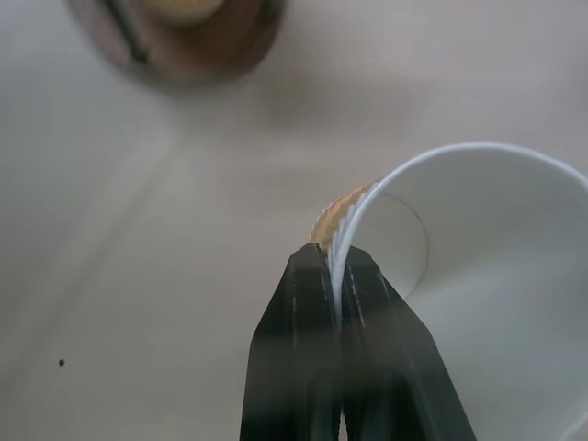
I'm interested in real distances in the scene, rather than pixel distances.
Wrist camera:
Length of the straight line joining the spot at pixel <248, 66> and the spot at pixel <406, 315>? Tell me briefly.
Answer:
Somewhere around 0.157 m.
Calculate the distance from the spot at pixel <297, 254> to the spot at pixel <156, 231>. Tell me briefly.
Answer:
Around 0.113 m.
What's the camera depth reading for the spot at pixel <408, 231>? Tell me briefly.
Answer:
It's about 0.150 m away.
